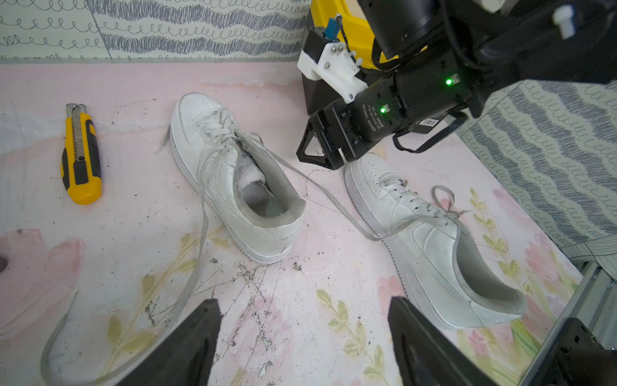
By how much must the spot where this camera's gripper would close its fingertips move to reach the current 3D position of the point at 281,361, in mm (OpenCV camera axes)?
(-26, 135, 152)

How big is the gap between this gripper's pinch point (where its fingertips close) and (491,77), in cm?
19.6

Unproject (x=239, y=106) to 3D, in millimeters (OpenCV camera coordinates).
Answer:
(-127, -150, 425)

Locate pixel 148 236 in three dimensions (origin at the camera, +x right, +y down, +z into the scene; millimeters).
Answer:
(-196, 58, 271)

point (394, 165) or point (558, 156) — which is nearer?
point (394, 165)

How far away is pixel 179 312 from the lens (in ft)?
0.799

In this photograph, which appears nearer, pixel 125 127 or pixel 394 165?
pixel 125 127

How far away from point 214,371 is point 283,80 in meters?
0.500

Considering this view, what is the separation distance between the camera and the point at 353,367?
264mm

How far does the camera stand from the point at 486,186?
52.3 cm

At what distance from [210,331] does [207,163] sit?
0.672 feet

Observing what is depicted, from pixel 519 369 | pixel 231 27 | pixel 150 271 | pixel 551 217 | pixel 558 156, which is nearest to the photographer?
pixel 150 271

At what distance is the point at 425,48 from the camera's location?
184mm

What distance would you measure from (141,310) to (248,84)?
0.409 m

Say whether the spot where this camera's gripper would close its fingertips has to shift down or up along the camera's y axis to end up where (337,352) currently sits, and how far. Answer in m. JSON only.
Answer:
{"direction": "down", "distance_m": 0.140}

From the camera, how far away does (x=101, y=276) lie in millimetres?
239

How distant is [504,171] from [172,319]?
2.649 feet

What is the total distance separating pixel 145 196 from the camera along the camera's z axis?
0.294 meters

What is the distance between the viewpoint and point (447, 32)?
162mm

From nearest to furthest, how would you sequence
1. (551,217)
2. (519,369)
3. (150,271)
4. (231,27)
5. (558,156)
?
(150,271) < (519,369) < (231,27) < (558,156) < (551,217)

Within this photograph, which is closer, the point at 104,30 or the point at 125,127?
the point at 125,127

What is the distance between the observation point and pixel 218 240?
0.292 metres

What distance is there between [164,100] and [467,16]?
42.9 cm

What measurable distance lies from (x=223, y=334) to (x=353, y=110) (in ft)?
0.917

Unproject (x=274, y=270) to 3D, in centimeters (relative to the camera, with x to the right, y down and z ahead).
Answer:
(-4.0, 10.5, 29.4)

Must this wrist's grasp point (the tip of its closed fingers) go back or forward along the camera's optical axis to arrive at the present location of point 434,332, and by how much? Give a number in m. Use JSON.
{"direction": "back", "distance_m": 0.023}

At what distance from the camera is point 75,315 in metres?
0.219
